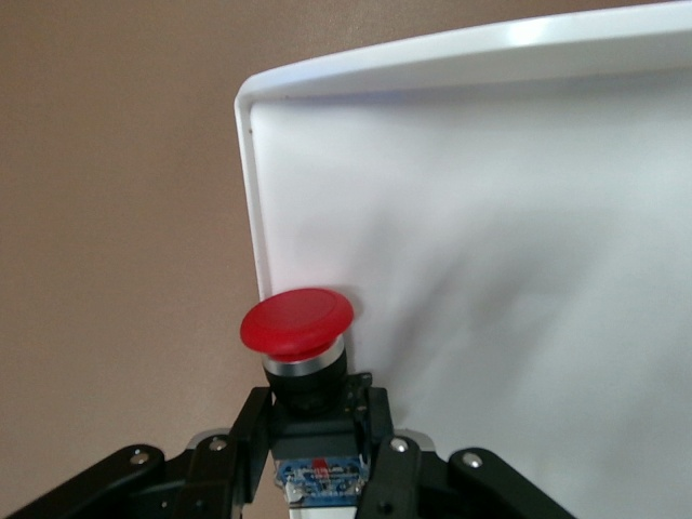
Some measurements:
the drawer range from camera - not in the image
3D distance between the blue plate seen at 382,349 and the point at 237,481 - blue plate not visible
depth difference (the point at 122,142 farther than the button seen at 297,324) - 15.6cm
